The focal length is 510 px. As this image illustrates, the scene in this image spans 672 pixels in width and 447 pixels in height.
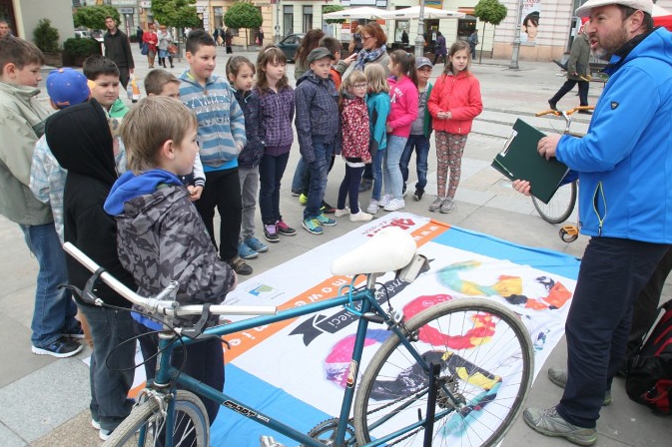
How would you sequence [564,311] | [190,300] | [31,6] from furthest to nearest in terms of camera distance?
[31,6] > [564,311] > [190,300]

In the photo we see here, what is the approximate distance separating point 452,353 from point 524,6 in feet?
107

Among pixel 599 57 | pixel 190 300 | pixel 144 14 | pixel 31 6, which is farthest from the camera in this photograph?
pixel 144 14

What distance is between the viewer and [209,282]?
1.75 m

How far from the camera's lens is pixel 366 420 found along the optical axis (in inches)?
81.8

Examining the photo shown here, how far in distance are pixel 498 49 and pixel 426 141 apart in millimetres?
29240

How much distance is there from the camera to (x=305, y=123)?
4.64m

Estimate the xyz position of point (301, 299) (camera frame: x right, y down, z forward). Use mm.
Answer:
(-258, 569, 3827)

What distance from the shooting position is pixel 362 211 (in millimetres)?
5695

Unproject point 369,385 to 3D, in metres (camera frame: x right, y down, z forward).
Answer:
(0.13, 0.63, 2.00)

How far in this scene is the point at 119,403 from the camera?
2417mm

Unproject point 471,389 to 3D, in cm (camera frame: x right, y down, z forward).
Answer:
(73, 89, 272)

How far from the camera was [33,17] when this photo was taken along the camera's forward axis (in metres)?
20.3

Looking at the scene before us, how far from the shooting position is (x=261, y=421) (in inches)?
74.3

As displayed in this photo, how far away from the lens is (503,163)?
2605 millimetres

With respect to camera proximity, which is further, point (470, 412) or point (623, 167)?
point (470, 412)

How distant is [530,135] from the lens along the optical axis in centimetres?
248

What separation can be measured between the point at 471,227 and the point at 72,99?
3865 millimetres

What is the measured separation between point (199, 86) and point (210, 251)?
2282mm

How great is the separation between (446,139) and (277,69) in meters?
2.08

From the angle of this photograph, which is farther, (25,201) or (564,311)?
(564,311)

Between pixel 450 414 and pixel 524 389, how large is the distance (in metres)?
0.37

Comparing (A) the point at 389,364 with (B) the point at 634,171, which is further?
(A) the point at 389,364
